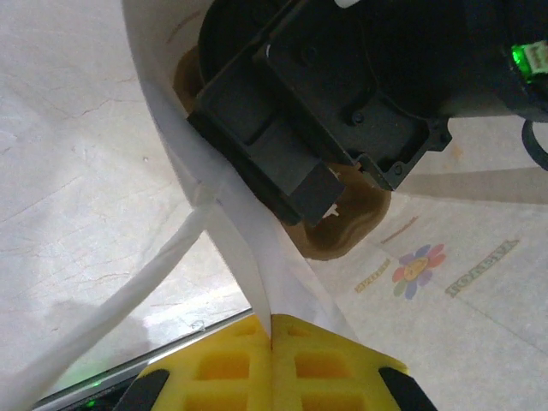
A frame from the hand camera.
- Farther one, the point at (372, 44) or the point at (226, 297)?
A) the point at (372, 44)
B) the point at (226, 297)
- B)
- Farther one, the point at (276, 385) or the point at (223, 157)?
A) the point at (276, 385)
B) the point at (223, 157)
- B)
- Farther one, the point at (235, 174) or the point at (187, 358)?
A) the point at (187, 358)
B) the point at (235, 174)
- B)
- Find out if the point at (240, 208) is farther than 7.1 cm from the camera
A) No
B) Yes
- B)
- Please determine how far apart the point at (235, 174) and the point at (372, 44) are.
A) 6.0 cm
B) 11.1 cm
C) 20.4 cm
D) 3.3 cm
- A)
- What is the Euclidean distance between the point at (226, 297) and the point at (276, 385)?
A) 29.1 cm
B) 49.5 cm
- A)
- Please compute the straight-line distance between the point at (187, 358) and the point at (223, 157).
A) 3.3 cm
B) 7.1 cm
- B)
